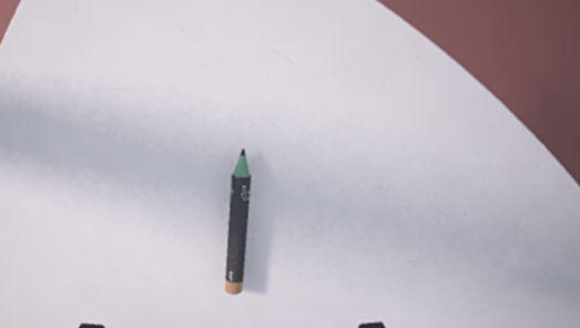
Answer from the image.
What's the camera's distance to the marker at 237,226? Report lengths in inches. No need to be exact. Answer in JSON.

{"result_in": 11}

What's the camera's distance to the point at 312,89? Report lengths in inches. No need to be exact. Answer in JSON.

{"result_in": 11}

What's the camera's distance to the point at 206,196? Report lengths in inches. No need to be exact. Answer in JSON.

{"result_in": 12}

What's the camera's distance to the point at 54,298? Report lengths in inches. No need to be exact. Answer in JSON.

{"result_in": 12}

